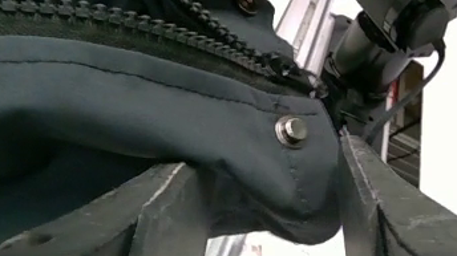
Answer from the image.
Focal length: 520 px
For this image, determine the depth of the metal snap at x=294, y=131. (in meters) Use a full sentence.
The distance from the camera to the metal snap at x=294, y=131 is 0.148 m.

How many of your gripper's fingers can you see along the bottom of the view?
two

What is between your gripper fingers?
dark grey fabric

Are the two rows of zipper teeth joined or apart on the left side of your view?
The two rows of teeth are apart there.

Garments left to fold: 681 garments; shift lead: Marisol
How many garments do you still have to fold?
681 garments

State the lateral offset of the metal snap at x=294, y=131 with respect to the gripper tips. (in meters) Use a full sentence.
The lateral shift required before the jaws line up with the metal snap at x=294, y=131 is 0.005 m to the right.

